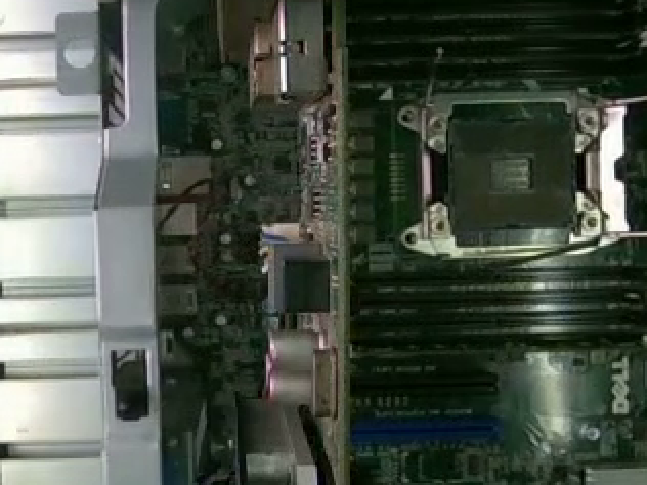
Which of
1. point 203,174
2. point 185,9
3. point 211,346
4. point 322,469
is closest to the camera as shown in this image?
point 322,469

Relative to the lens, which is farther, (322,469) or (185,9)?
(185,9)

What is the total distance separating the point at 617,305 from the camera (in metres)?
0.384

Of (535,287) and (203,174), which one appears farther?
(535,287)

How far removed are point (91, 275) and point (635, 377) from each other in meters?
0.263

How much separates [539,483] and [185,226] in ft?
0.669

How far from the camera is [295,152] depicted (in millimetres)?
374

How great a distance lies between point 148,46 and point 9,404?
0.226 metres

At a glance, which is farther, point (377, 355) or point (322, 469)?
point (377, 355)

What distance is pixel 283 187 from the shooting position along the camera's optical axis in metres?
0.373

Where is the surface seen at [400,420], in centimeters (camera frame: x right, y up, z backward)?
(3.5, -8.3, -37.7)

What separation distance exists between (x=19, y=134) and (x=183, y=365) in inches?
5.49

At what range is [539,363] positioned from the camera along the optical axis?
38.4 cm

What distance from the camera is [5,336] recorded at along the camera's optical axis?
0.382 m

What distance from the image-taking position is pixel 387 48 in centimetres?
37.5

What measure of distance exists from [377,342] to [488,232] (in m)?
0.072

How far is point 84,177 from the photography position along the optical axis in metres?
0.385

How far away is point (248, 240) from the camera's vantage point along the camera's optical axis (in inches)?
14.55

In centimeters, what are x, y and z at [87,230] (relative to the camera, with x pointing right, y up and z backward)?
(-11.6, 0.6, -38.6)

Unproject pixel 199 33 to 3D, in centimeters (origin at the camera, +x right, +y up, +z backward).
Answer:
(-5.7, 9.6, -37.0)

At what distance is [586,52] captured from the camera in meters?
0.383

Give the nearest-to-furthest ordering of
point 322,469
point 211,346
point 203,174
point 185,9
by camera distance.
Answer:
1. point 322,469
2. point 185,9
3. point 203,174
4. point 211,346

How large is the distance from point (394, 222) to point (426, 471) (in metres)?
0.118
